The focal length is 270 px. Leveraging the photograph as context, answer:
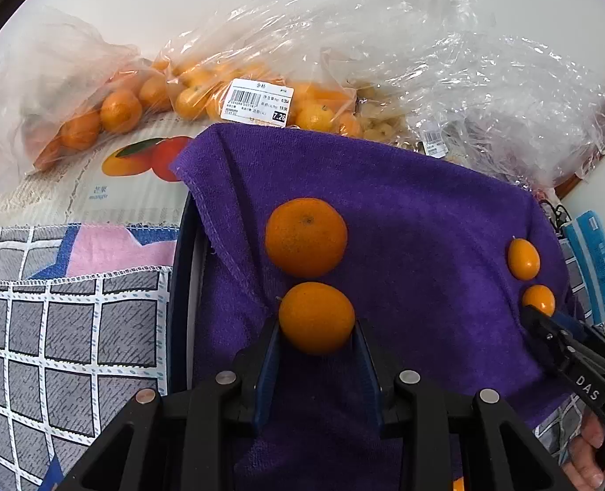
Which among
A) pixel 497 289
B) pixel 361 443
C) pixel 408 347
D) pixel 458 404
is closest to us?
pixel 458 404

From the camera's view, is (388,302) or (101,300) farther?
(388,302)

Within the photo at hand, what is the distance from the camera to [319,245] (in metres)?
0.13

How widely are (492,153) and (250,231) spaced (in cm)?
24.1

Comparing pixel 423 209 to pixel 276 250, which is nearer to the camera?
pixel 276 250

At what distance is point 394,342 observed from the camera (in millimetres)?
137

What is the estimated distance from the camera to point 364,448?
4.02 inches

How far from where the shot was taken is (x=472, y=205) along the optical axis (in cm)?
20.8

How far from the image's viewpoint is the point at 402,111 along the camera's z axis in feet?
0.65

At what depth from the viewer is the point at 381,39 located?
0.18m

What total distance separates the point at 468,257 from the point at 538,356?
0.374ft

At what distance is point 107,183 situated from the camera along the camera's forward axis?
15.2 cm

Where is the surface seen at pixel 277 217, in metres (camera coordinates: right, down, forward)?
(-0.012, -0.014, 0.131)

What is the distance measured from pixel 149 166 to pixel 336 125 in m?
0.14

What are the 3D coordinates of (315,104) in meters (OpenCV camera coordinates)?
(0.009, -0.110, 0.191)

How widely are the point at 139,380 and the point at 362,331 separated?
10.3 cm

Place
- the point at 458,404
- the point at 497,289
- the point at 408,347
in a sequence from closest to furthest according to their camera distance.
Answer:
the point at 458,404
the point at 408,347
the point at 497,289

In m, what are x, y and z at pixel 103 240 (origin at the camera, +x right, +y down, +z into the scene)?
(-0.121, -0.005, 0.132)

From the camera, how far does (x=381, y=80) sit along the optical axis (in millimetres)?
208

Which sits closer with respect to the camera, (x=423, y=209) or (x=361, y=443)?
(x=361, y=443)

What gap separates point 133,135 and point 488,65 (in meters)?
0.31

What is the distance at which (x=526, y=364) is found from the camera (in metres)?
0.14

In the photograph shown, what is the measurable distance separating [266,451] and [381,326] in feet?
0.29
